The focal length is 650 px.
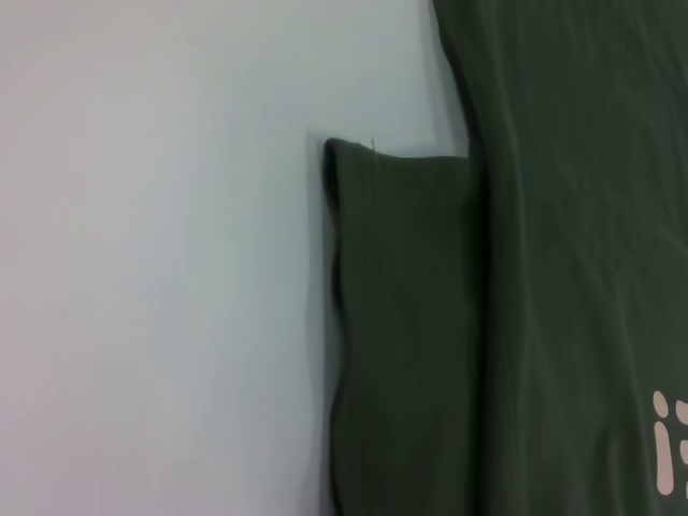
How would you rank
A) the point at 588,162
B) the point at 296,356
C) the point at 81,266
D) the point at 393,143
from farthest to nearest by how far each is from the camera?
the point at 588,162 → the point at 393,143 → the point at 296,356 → the point at 81,266

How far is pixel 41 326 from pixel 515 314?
0.172 m

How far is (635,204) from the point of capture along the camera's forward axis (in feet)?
1.213

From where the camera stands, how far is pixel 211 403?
0.569 ft

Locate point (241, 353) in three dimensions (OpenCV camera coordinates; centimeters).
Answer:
(-2.7, 2.6, 18.3)

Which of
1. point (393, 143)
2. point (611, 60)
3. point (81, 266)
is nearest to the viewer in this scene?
point (81, 266)

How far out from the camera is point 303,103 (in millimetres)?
230

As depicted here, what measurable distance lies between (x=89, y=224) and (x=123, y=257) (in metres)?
0.012

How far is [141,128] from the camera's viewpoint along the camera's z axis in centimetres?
18.5

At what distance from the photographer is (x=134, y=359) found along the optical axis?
164mm

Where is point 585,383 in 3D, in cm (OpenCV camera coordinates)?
(10.5, 5.1, 27.9)

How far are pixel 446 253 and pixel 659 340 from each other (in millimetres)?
159

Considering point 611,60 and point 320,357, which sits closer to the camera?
point 320,357

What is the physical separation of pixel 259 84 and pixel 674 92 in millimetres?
365

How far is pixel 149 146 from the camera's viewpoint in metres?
0.185

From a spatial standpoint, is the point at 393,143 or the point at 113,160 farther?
the point at 393,143

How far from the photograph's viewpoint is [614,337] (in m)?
0.307

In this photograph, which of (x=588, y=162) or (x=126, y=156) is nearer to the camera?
(x=126, y=156)

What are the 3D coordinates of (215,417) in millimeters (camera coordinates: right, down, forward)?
(-32, 41, 173)

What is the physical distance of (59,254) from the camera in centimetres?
16.0

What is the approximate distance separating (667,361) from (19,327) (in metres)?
0.306

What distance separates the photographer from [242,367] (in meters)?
0.182

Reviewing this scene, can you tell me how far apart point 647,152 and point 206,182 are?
313 mm
